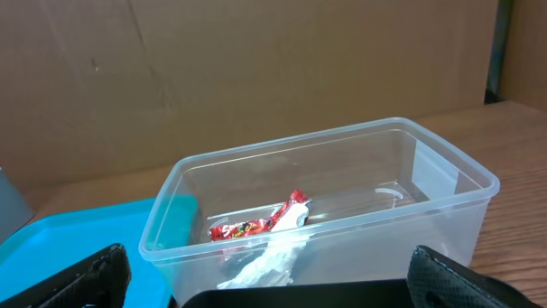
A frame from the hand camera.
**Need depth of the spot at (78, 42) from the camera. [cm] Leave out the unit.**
51.3

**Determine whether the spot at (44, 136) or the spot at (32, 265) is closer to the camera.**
spot at (32, 265)

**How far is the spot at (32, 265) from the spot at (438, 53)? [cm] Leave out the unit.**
76.6

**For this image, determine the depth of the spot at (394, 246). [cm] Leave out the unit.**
25.4

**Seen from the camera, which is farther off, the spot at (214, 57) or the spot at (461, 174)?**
spot at (214, 57)

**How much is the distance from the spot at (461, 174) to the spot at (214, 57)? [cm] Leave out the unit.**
44.0

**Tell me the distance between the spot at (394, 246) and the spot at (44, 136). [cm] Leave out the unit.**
67.3

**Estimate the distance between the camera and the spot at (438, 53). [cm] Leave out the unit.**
57.5

